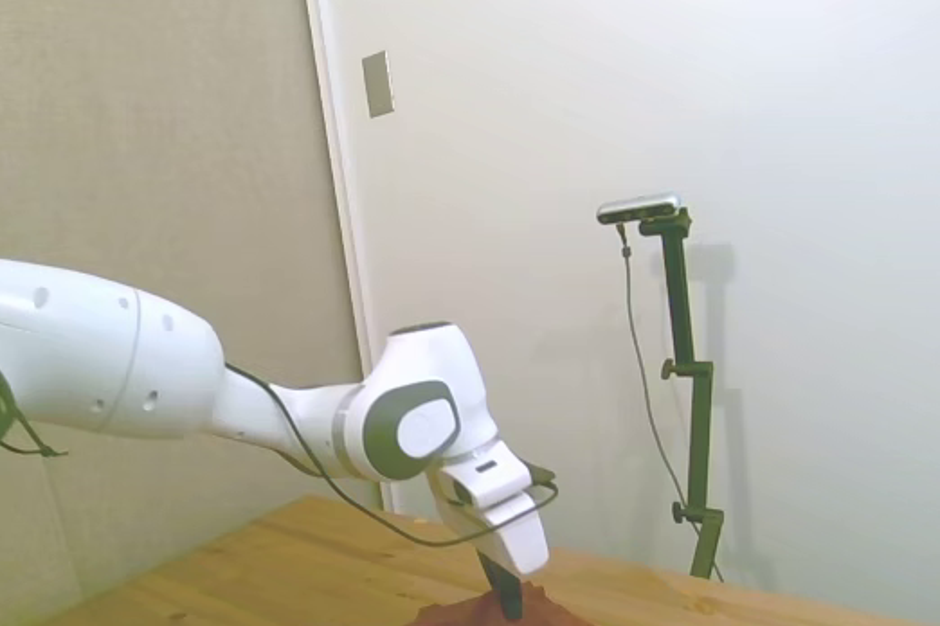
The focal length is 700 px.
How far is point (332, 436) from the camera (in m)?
0.662
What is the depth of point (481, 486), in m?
0.674
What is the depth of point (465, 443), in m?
0.701
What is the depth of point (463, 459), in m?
0.703
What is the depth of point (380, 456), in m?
0.625
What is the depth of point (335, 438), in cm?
65.7
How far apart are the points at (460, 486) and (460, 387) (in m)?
0.097
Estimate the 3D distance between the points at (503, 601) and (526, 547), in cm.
14.1
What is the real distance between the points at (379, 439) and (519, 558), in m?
0.183
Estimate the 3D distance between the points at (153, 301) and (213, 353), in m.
0.054
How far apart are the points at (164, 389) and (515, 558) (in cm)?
36.2
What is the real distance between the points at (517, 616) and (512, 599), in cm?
2.5
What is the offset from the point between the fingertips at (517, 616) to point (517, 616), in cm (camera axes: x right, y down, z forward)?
-0.2, -0.3, -1.0
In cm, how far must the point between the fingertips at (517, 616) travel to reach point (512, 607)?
2.5
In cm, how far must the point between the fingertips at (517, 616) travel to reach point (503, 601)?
2.8
